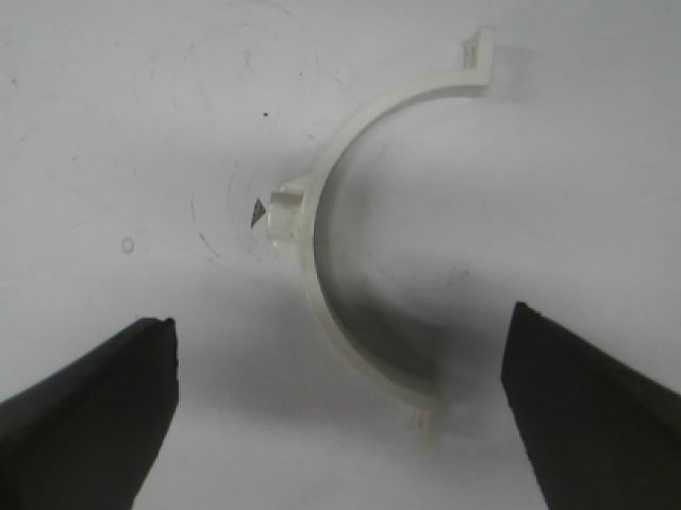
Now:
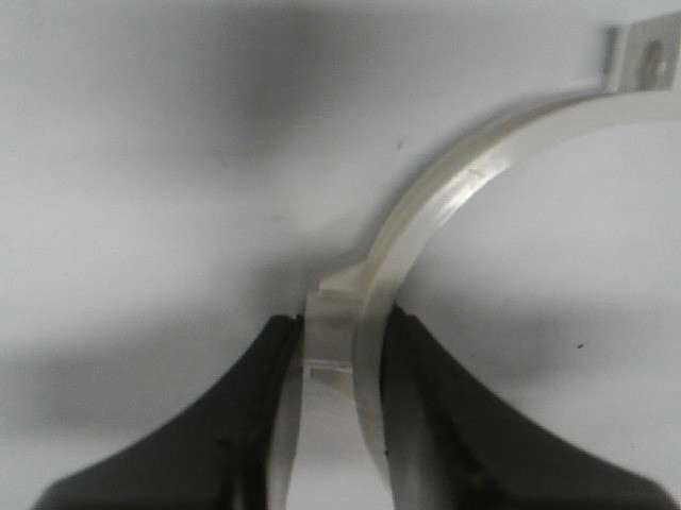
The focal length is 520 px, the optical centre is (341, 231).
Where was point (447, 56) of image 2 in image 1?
out of view
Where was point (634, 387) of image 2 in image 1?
out of view
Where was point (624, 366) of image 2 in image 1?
out of view
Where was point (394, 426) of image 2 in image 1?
on the gripper
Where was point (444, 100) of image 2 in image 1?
out of view
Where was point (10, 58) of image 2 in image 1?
out of view
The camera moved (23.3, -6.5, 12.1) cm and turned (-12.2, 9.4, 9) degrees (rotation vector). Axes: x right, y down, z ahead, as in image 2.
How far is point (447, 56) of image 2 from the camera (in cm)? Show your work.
In image 1: out of view, so can't triangulate
Depth by eye ≈ 12.1 cm
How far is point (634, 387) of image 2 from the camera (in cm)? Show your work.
In image 1: out of view, so can't triangulate
Depth by eye ≈ 15.5 cm
